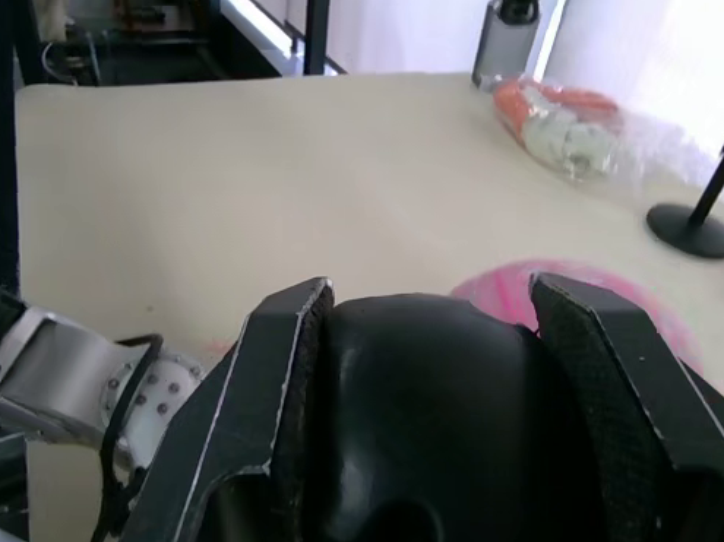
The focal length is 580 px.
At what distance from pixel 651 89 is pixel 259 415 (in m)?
1.06

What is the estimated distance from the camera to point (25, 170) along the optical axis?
618 mm

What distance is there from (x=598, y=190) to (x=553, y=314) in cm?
70.6

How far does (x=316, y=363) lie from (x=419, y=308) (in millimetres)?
18

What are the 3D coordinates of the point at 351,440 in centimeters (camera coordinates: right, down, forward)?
(-0.1, 2.1, 7.1)

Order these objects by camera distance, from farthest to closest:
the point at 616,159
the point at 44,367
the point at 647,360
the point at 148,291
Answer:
the point at 616,159 > the point at 148,291 > the point at 44,367 > the point at 647,360

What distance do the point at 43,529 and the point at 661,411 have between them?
14.64 inches

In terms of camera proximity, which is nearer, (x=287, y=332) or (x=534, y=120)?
(x=287, y=332)

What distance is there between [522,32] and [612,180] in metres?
0.33

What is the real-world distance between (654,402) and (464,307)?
3.4cm

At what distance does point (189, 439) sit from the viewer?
0.204 feet

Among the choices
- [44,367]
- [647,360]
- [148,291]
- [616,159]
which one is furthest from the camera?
[616,159]

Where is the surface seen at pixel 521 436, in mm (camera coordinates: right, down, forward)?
(20, 21, 71)

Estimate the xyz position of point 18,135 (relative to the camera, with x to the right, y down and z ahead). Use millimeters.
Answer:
(-407, -161, 673)

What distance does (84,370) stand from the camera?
0.31 metres

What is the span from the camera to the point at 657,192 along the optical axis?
743mm

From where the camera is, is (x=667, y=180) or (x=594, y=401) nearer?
(x=594, y=401)

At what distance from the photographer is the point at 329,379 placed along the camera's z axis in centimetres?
7.8

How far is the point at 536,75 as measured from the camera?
1.12m

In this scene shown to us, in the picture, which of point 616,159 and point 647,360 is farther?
point 616,159

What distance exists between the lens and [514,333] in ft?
0.29

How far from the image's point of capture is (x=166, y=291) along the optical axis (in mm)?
498

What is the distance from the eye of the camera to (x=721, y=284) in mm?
607
